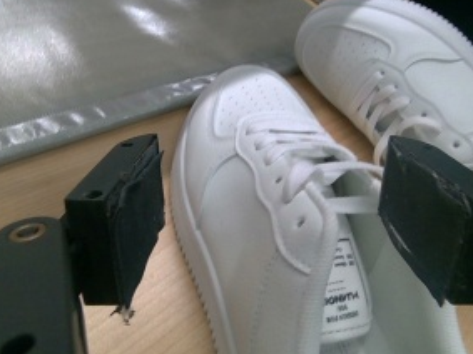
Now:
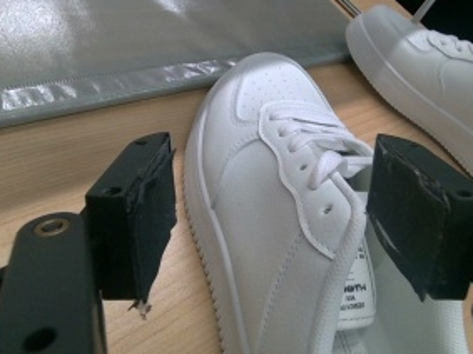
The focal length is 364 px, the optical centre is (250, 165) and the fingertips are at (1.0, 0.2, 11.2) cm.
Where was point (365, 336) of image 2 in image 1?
[365, 344]
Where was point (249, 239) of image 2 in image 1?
[232, 258]
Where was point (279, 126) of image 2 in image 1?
[255, 139]
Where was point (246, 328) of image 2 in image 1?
[237, 350]
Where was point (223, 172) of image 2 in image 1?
[204, 192]
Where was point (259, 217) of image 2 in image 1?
[240, 234]
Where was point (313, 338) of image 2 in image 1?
out of view
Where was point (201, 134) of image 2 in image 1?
[183, 154]
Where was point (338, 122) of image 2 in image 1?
[318, 128]
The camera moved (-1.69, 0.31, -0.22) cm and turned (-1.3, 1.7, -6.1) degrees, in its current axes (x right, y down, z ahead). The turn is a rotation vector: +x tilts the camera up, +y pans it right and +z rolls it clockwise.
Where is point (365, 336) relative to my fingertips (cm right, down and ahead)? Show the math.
In image 1: (365, 344)
Lens distortion: small
With the camera's turn undone = (365, 344) rotated by (1.3, -1.7, 6.1) degrees = (333, 343)
Shift in x = 333 − 365 = -32 px
Pixels from centre = 333 − 250 = 83 px
Depth = (focal length × move right − pixels from centre × move ahead) / shift = (364 × (-1.69) − 83 × (-0.22)) / (-32) = (-615.16 − (-18.26)) / (-32) = -596.9 / (-32) = 18.7 cm
Right of the camera = (x − centre x) × depth / focal length = (365 − 250) × 18.7 / 364 = 5.9 cm
Down from the camera = (y − centre y) × depth / focal length = (336 − 165) × 18.7 / 364 = 8.8 cm
Offset = (right, down, depth) − fingertips = (5.9, 8.8, 18.7) − (1.0, 0.2, 11.2) = (4.9, 8.6, 7.5) cm
Is that point where the fingertips would close? no
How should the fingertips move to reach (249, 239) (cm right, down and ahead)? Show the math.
In image 1: (232, 258)
Lens distortion: small
With the camera's turn undone = (232, 258) rotated by (1.3, -1.7, 6.1) degrees = (212, 246)
Shift in x = 212 − 249 = -37 px
Pixels from centre = 212 − 250 = -38 px
Depth = (focal length × move right − pixels from centre × move ahead) / shift = (364 × (-1.69) − (-38) × (-0.22)) / (-37) = (-615.16 − 8.36) / (-37) = -623.52 / (-37) = 16.9 cm
Right of the camera = (x − centre x) × depth / focal length = (249 − 250) × 16.9 / 364 = 0.0 cm
Down from the camera = (y − centre y) × depth / focal length = (239 − 165) × 16.9 / 364 = 3.4 cm
Offset = (right, down, depth) − fingertips = (0.0, 3.4, 16.9) − (1.0, 0.2, 11.2) = (-1.0, 3.2, 5.7) cm
Is that point where the fingertips would close? no
